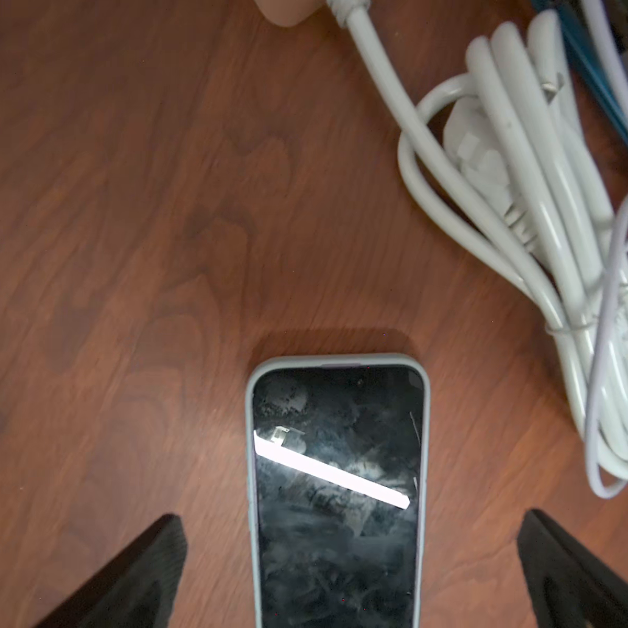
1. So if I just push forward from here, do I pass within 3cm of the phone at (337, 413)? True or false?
True
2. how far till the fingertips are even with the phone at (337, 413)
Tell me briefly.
The approach-axis offset between the TCP and the phone at (337, 413) is 0.05m.
